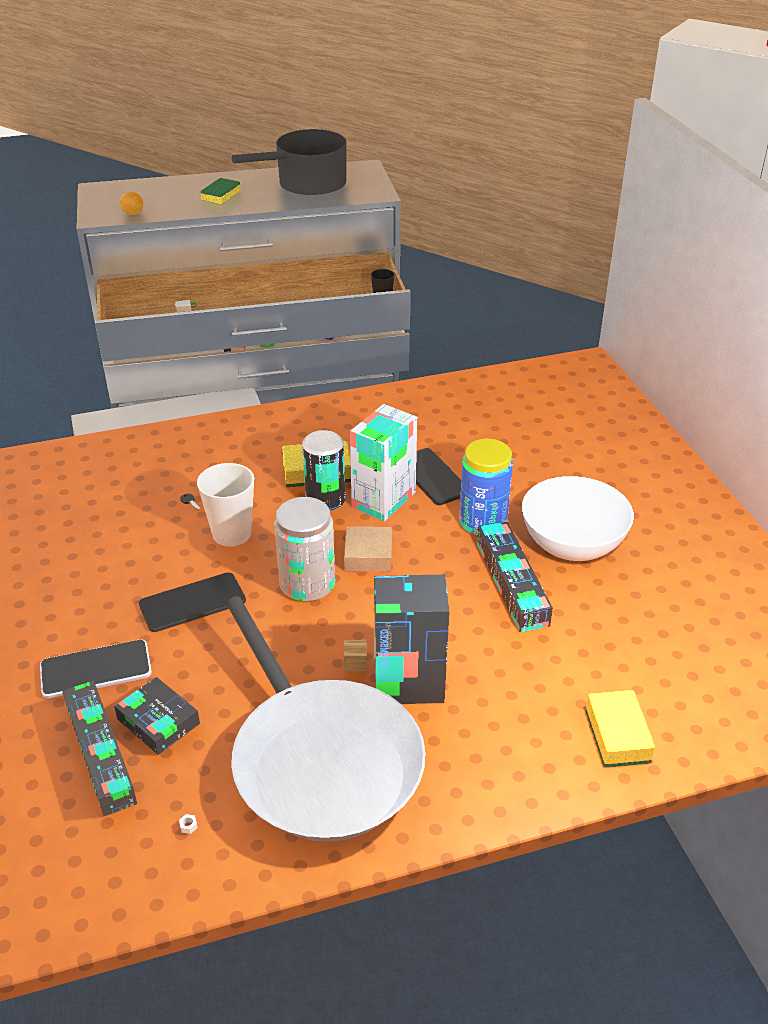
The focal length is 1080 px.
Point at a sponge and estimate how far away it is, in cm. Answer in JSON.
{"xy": [619, 729], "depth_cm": 138.2}
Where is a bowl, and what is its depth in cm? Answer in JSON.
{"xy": [576, 517], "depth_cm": 174.2}
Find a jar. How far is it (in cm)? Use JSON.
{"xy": [485, 484], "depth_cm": 164.9}
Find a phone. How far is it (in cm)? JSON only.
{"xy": [436, 478], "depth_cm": 182.5}
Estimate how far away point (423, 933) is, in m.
2.103
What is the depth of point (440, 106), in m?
3.949
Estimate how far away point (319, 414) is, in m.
1.985
